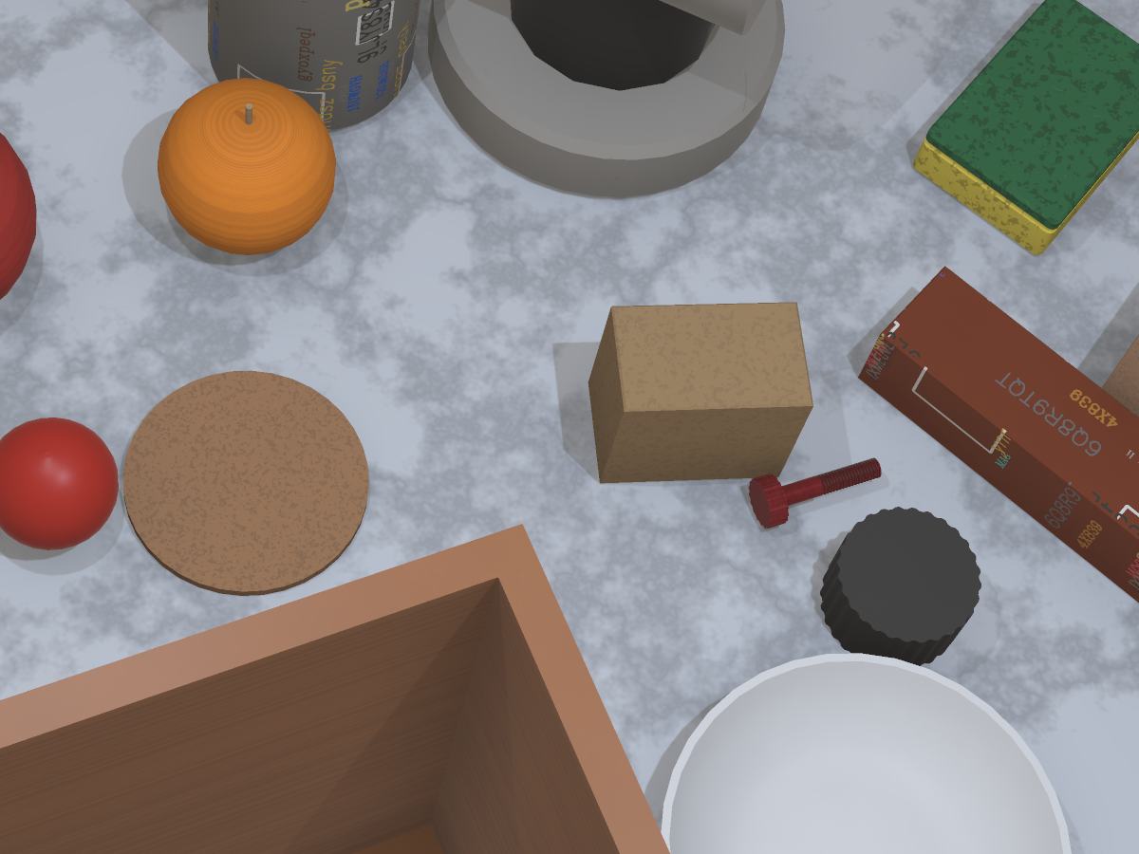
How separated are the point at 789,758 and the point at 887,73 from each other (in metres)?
0.30

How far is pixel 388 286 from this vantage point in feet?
3.09

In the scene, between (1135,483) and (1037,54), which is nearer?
(1135,483)

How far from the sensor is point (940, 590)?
88.4 cm

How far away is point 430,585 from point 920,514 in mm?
295

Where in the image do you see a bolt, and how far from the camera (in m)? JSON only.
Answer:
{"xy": [779, 496], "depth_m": 0.904}

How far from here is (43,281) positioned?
0.92m

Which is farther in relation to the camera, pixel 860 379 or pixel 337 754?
pixel 860 379

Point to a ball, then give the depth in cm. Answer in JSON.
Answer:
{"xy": [55, 483], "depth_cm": 84.0}

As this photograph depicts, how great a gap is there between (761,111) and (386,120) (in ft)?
0.49

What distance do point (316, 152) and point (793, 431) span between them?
20.1cm

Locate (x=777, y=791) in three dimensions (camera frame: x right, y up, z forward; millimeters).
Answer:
(73, -128, 868)

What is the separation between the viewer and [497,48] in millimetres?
955

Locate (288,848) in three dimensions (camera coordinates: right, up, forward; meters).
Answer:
(-0.091, -0.137, 0.802)

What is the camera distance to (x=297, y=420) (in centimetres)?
90.7

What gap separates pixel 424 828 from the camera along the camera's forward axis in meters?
0.85

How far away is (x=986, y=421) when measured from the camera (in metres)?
0.91

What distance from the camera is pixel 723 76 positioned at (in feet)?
3.16
